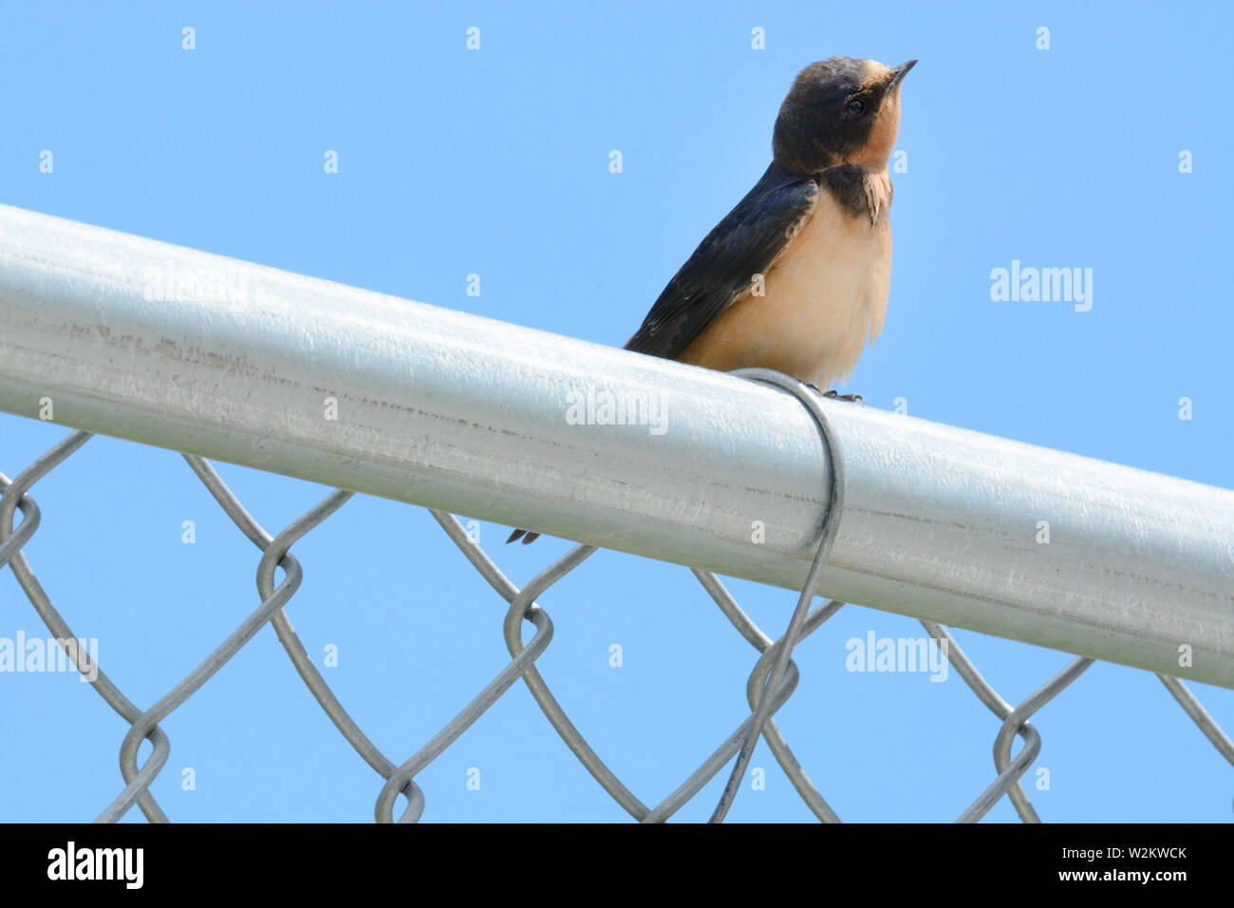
Compute the real length of the barn swallow.
=> Roughly 15.0 cm.
Say the depth of the barn swallow.
=> Roughly 51.8 cm.
